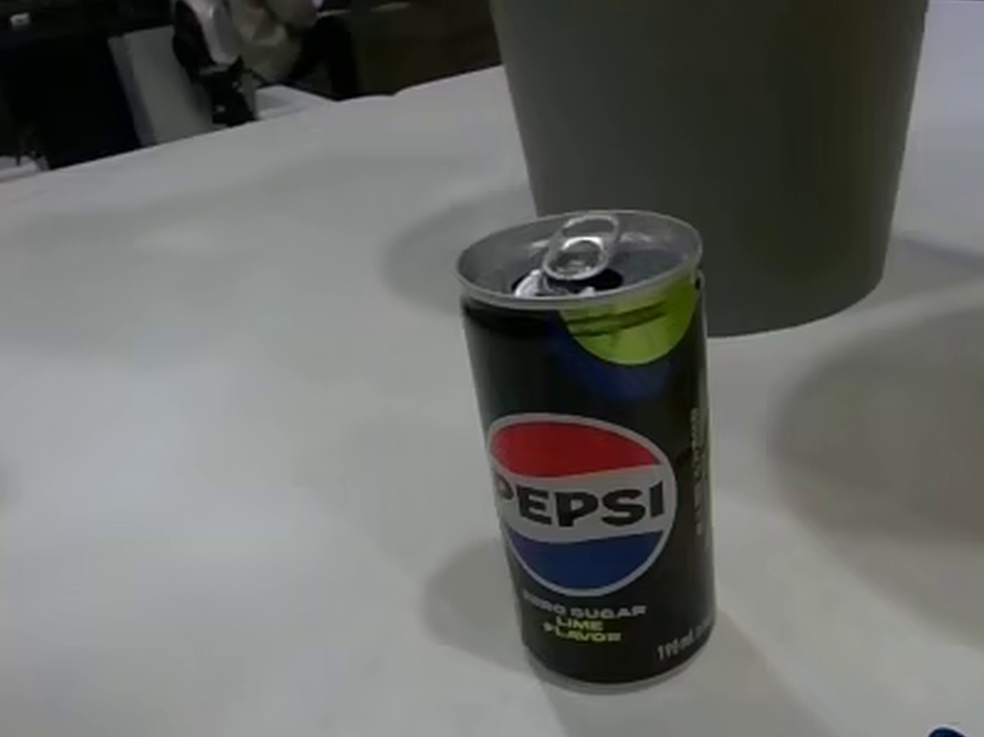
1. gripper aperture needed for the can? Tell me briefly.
Just about 4.9 centimetres.
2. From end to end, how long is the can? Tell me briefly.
My estimate is 11.0 centimetres.
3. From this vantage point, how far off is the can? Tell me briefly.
Maybe 19.0 centimetres.
